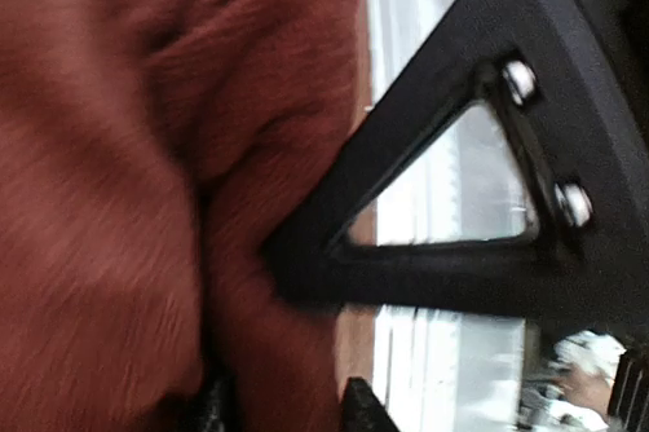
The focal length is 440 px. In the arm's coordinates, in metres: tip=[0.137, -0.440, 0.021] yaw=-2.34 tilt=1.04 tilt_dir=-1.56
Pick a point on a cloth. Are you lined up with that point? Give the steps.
Cloth: pixel (89, 131)
Going straight down, the gripper lands at: (284, 399)
Offset right in the picture ≈ -0.051 m
Offset up in the picture ≈ 0.052 m
Picture right, in the arm's axes = (cos(yaw), sin(yaw)) = (cos(-2.34), sin(-2.34)) = (-0.696, -0.718)
Picture up, in the arm's axes = (-sin(yaw), cos(yaw)) = (0.718, -0.696)
Move = offset right × picture right + offset up × picture up = -0.051 × (-0.696, -0.718) + 0.052 × (0.718, -0.696) = (0.073, 0.000) m
Goal = tip + move = (0.137, -0.440) + (0.073, 0.000) = (0.210, -0.440) m
Distance to move = √(0.073² + 0.000²) = 0.073 m
Lined up (within 0.02 m)? 0.073 ≥ 0.02, so no
